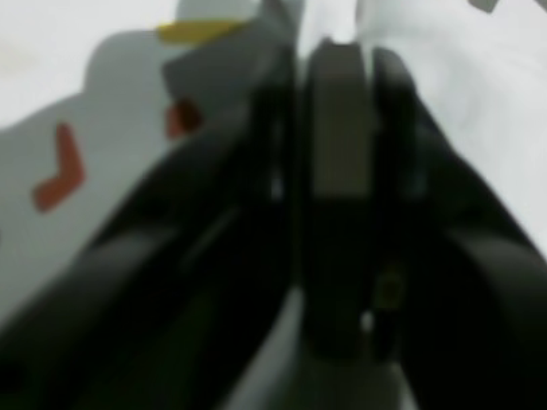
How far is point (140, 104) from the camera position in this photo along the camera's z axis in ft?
0.35

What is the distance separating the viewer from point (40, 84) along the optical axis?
0.328 ft

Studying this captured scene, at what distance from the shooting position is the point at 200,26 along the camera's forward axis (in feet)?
0.36

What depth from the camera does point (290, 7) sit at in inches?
4.59
